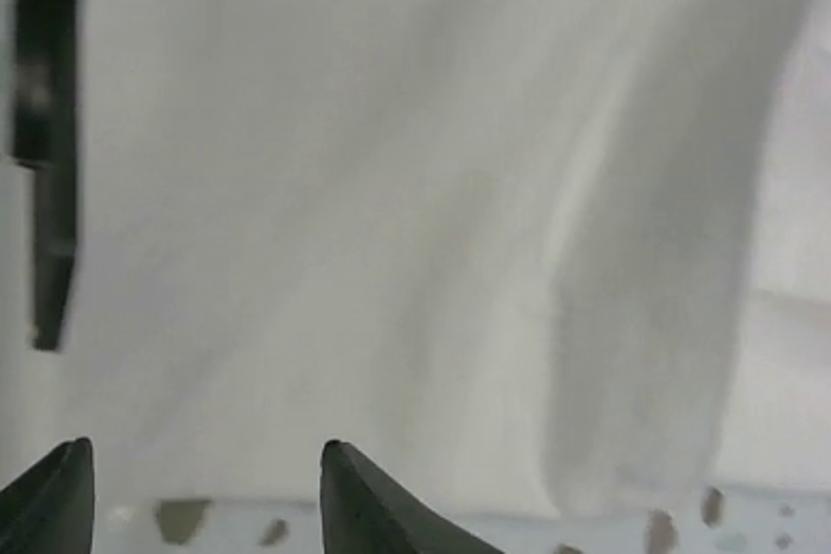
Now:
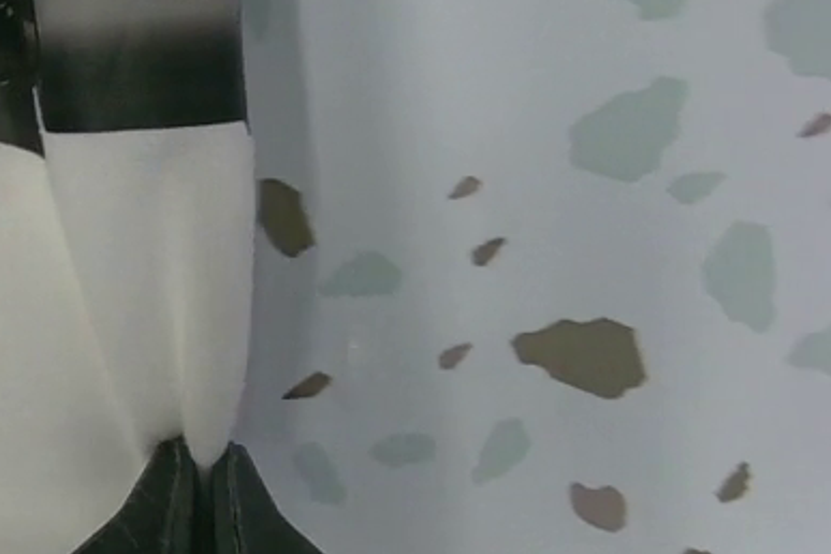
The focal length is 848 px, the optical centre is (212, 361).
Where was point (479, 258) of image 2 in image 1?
[779, 545]
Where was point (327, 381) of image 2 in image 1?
out of view
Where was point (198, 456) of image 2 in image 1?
on the gripper
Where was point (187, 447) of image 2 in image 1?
on the gripper
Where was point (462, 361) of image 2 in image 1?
out of view
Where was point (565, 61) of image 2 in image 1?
out of view
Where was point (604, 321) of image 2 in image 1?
out of view
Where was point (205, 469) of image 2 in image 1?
on the gripper
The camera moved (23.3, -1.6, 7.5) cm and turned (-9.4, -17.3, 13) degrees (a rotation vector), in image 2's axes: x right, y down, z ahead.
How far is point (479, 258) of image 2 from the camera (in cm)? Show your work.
Same point in image 1: (779, 545)
Lens distortion: too large to triangulate
Estimated depth ≈ 14.4 cm
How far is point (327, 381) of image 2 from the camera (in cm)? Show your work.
Same point in image 1: out of view, so can't triangulate
Estimated depth ≈ 15.3 cm
